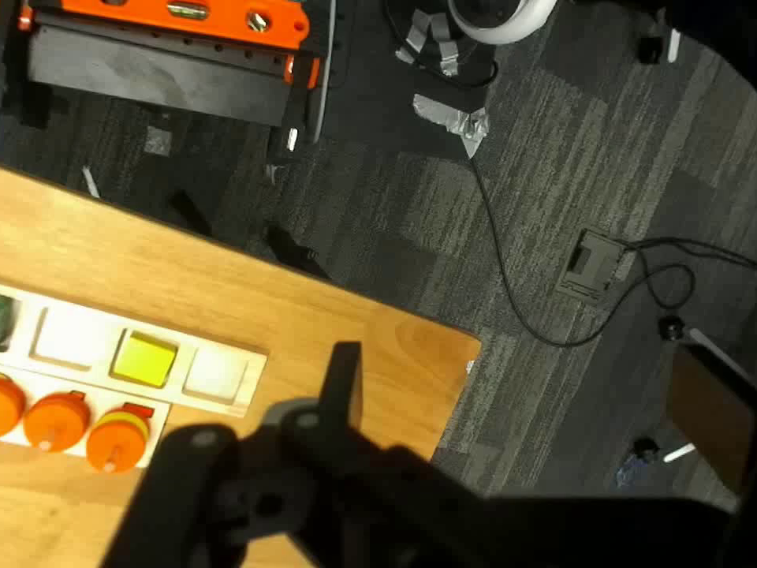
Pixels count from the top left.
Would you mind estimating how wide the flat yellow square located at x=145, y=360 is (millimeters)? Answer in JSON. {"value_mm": 38}
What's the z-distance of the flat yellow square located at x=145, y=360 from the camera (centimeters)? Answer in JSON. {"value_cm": 40.6}
